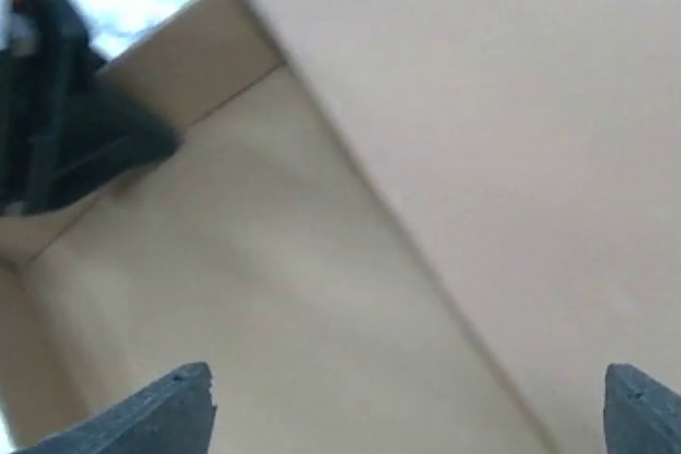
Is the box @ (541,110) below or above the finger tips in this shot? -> above
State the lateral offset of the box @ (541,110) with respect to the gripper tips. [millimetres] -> right: 47 millimetres
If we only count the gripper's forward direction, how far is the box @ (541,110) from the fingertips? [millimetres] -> about 155 millimetres
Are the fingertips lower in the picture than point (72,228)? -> yes
